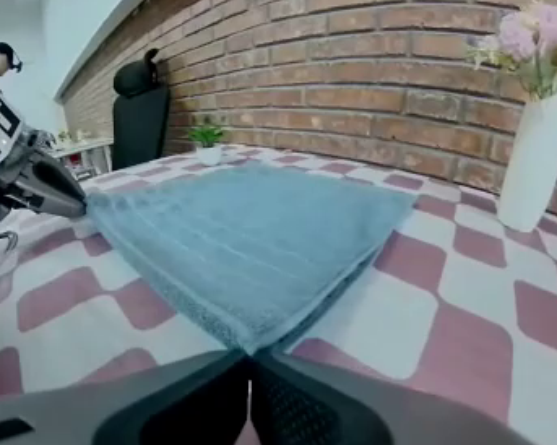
<question>So how far away from us is the towel located at 237,231 in this picture?</question>
<answer>0.260 metres</answer>
<question>From the camera, how far is the point at 148,327?</question>
<answer>0.150 metres</answer>
<question>Work out whether the point at 265,226 or the point at 47,88 is the more distant one.</question>
<answer>the point at 47,88</answer>
